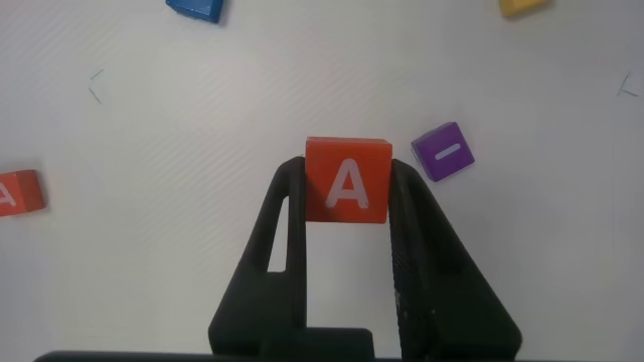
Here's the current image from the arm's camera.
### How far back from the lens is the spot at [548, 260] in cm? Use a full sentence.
Measured from the camera, the spot at [548, 260] is 23.5 centimetres away.

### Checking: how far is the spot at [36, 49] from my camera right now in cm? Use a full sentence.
Measured from the camera, the spot at [36, 49] is 21.9 centimetres away.

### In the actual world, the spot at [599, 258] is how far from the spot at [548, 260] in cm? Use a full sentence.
distance from the spot at [599, 258] to the spot at [548, 260] is roughly 3.6 centimetres

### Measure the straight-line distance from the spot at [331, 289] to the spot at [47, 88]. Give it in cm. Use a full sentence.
Going straight from the spot at [331, 289] to the spot at [47, 88] covers 24.3 centimetres.

